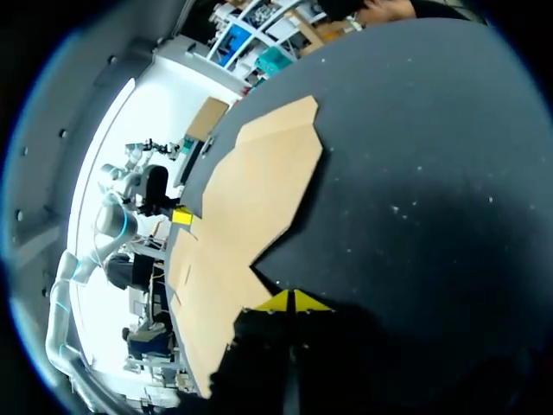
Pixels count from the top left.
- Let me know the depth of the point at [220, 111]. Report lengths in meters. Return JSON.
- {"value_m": 1.104}
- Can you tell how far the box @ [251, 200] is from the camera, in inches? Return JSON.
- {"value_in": 7.0}
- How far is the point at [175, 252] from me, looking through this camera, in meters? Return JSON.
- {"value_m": 0.324}
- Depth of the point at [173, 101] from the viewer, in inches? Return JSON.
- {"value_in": 86.2}
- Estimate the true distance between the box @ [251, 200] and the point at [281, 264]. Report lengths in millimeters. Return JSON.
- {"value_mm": 81}
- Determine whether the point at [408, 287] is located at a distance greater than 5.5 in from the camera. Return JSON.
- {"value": false}
